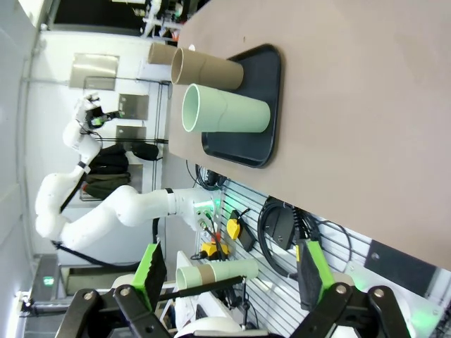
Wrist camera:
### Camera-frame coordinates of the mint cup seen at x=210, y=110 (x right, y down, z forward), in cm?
(-2.7, -11.1, 42.2)

